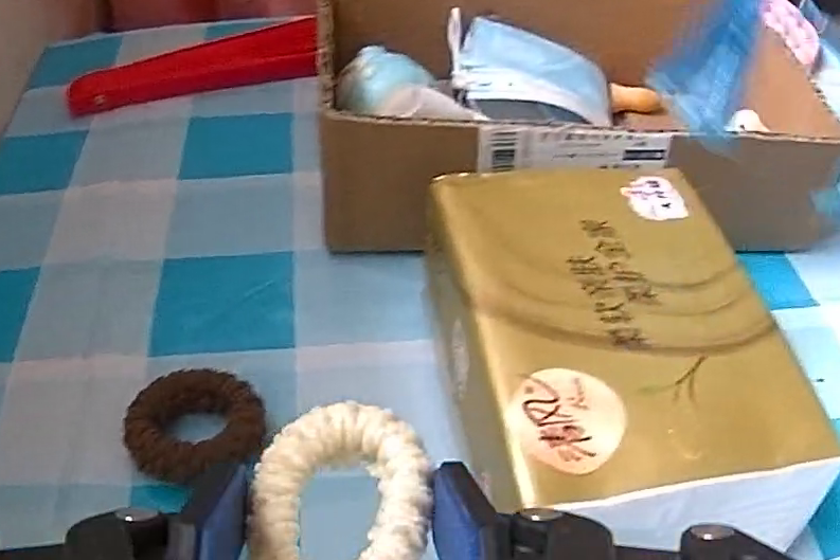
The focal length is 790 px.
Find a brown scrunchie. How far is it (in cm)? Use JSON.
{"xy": [177, 395], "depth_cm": 26.1}
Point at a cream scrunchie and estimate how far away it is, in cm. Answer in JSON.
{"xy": [341, 433], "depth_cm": 15.5}
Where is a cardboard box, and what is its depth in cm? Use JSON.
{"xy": [760, 185], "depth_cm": 29.1}
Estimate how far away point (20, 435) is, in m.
0.26
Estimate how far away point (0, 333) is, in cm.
30.0
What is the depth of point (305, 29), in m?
0.45
